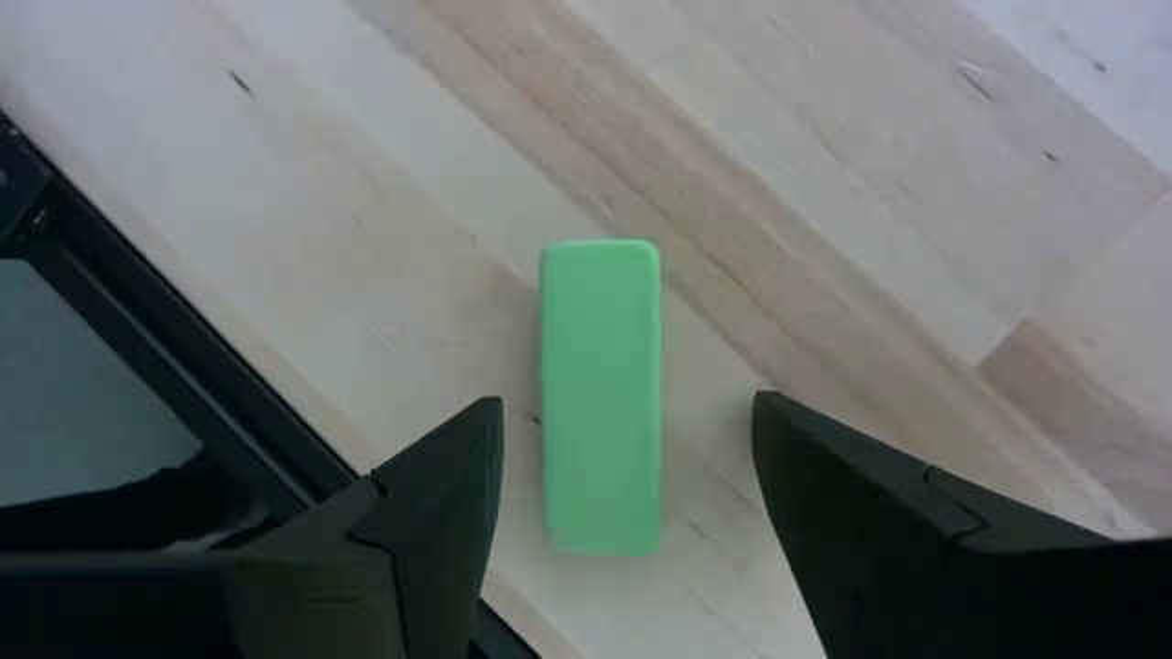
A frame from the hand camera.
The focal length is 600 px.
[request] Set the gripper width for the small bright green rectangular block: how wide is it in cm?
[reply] That'd be about 2.1 cm.
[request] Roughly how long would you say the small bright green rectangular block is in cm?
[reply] 5.6 cm or so.
